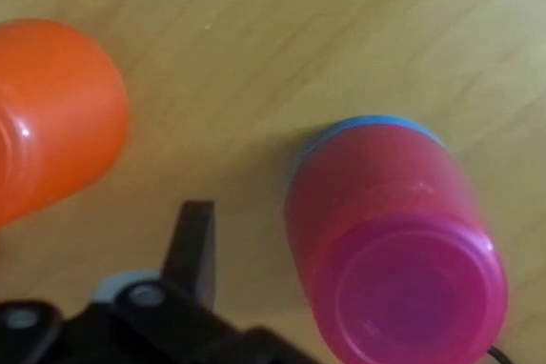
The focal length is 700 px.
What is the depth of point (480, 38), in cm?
28.4
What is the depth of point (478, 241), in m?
0.196
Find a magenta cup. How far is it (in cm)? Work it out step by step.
Position in the image: (399, 265)
Edges: (302, 283), (482, 218)
Size in the image = sqrt((482 - 302)^2 + (283 - 218)^2) = 191 px
Actual size ≈ 5.7 cm
Distance from the camera = focal length * actual size / size in the image = 700 * 5.7 / 191 = 20.9 cm
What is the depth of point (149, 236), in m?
0.309
